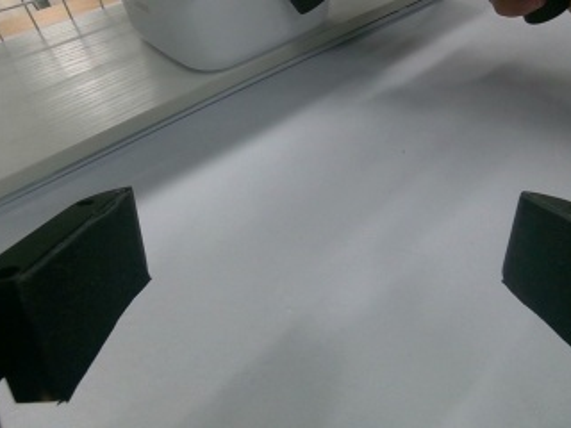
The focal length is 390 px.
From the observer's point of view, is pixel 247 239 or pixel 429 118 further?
pixel 429 118

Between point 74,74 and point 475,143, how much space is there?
24.8 cm

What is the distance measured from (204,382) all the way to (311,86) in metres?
0.191

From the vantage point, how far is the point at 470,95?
0.787 ft

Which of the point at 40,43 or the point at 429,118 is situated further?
the point at 40,43

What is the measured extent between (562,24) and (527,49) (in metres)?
0.055

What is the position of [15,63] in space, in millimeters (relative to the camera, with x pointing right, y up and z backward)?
(-181, 101, -264)

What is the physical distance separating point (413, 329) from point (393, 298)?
14 mm

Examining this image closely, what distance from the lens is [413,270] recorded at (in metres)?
0.161

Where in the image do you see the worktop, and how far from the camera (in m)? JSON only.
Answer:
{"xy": [348, 179], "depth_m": 0.198}

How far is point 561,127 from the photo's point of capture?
0.707 ft

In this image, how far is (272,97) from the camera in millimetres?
249

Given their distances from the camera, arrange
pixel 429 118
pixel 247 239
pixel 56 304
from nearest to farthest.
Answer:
pixel 56 304 → pixel 247 239 → pixel 429 118

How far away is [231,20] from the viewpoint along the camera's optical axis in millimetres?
231

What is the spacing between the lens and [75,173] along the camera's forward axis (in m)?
0.211

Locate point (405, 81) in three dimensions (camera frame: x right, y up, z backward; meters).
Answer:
(0.080, 0.088, -0.253)

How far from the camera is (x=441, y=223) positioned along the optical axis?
0.177 metres

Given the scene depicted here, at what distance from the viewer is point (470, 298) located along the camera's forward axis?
15.2cm
